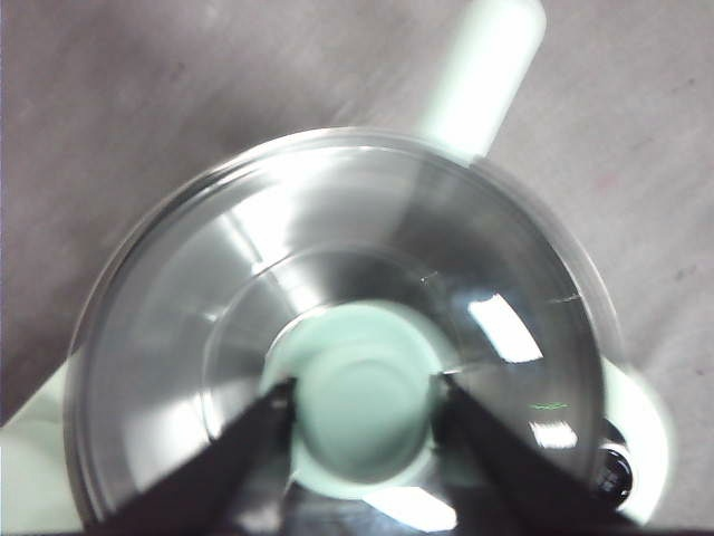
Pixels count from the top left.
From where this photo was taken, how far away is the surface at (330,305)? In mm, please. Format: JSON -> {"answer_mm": 194}
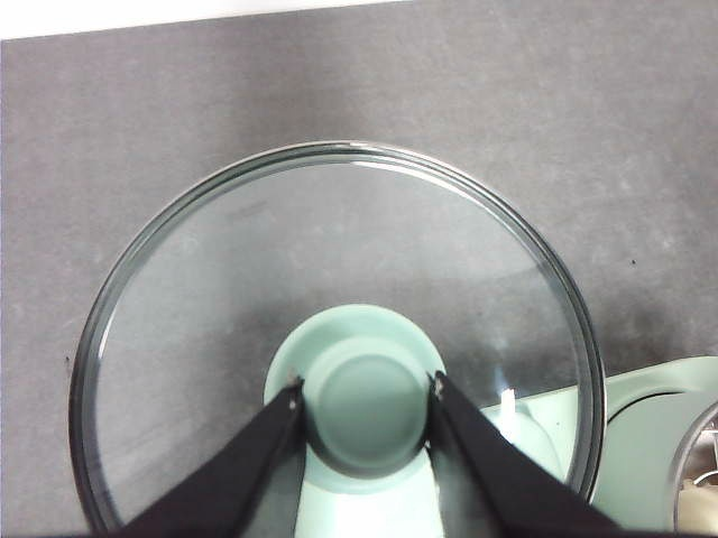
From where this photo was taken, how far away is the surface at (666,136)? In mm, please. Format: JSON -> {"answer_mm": 484}
